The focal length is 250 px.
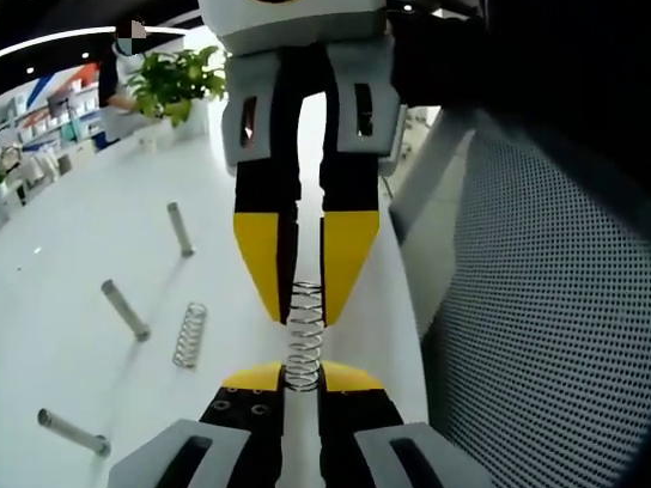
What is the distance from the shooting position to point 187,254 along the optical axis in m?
0.23

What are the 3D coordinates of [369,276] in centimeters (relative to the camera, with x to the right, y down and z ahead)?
(3.9, 2.9, 22.1)

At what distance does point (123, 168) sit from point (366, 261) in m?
0.69

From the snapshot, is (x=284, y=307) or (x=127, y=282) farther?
(x=127, y=282)

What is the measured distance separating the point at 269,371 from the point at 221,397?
0.03 m

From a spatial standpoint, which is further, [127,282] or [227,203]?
[227,203]

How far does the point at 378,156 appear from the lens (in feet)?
0.31

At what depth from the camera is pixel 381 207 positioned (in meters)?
0.32

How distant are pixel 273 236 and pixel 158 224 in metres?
0.27

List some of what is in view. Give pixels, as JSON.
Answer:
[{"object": "held spring", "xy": [306, 329]}]

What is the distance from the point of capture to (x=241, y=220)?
0.326 feet

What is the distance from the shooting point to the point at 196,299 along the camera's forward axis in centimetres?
19.2

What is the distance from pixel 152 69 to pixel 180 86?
0.11 metres

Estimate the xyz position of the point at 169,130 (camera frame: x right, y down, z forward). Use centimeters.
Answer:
(-48.3, -35.9, 63.1)

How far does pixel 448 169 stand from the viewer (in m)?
0.24

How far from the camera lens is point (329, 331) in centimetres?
17.6

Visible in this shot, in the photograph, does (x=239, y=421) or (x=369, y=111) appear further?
(x=369, y=111)

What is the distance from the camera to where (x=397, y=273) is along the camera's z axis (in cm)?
22.6
